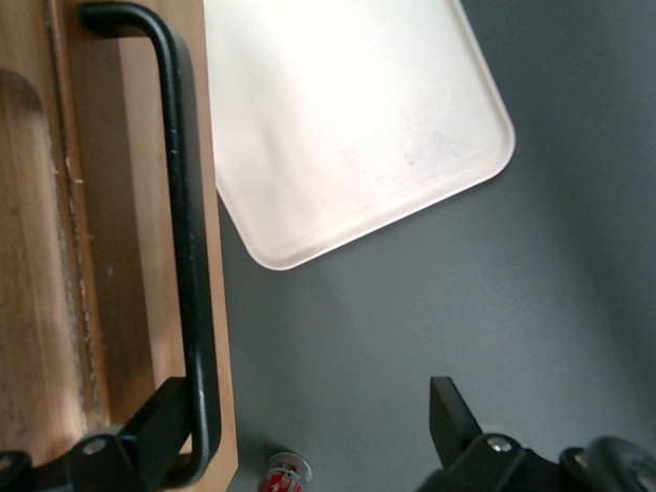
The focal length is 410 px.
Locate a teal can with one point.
Not in the image
